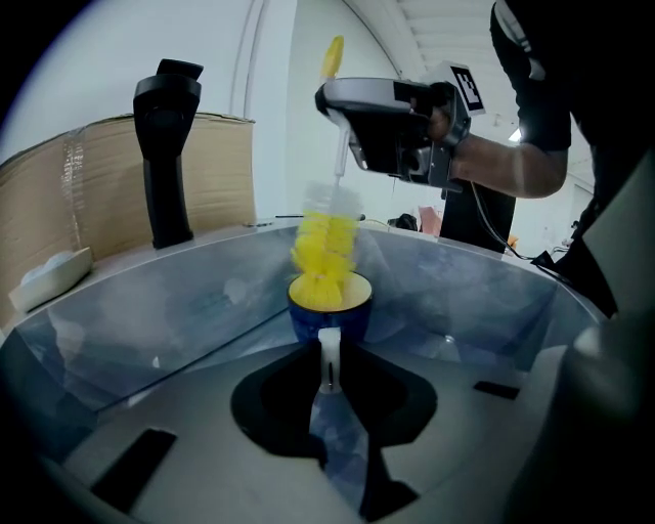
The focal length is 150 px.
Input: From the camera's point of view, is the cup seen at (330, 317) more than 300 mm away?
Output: no
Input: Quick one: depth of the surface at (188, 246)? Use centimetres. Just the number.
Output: 12.5
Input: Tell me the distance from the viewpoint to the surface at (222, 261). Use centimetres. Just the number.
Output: 14.6
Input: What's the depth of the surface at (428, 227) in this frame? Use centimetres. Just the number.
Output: 228.1
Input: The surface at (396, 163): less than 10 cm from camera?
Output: no
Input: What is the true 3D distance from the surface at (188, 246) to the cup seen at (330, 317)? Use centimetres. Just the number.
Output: 15.4
